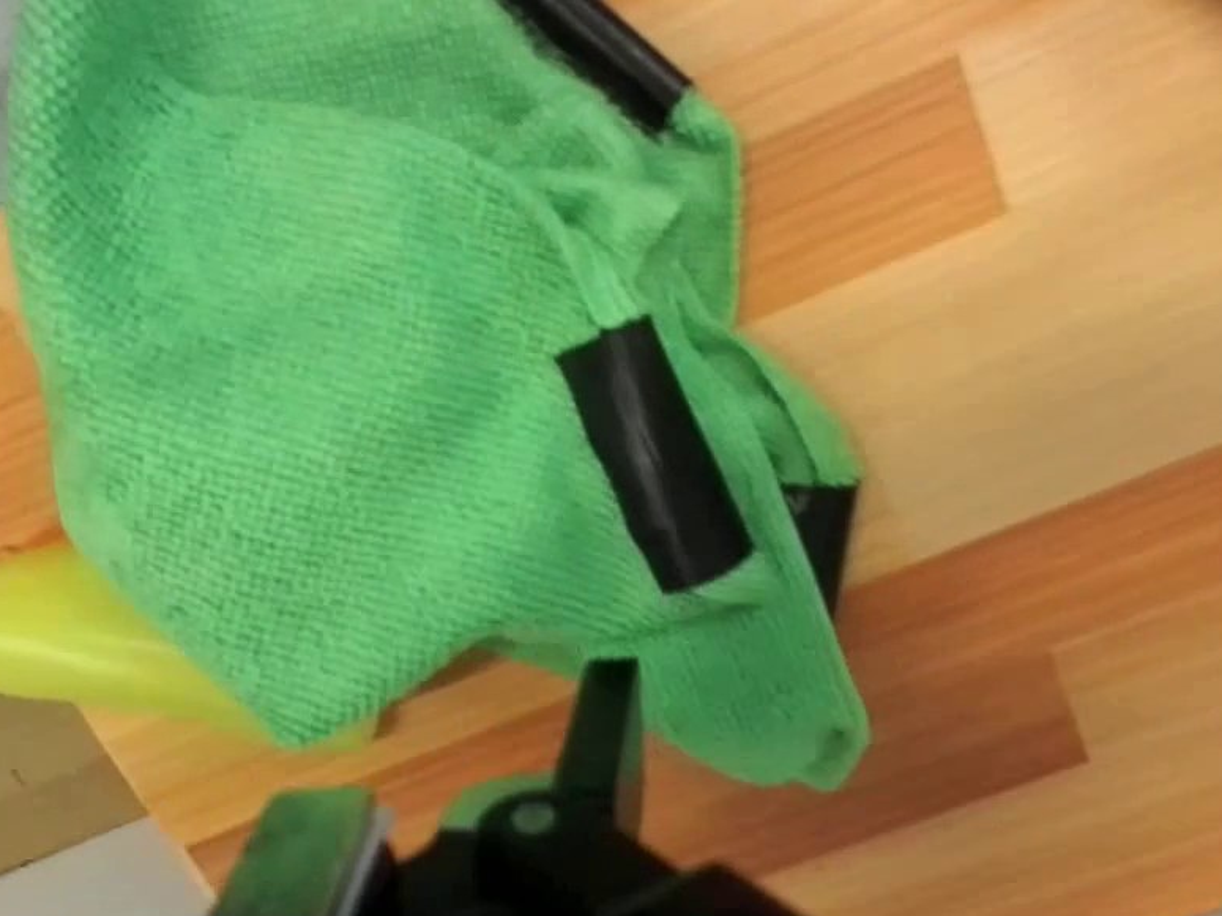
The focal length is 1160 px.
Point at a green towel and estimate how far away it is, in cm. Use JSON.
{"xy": [347, 210], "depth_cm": 19.5}
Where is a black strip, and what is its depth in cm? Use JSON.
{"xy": [642, 428], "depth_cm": 20.5}
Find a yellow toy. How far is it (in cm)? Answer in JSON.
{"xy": [40, 636], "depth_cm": 22.9}
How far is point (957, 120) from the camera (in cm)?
21.1
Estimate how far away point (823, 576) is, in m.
0.226
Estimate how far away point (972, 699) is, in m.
0.252
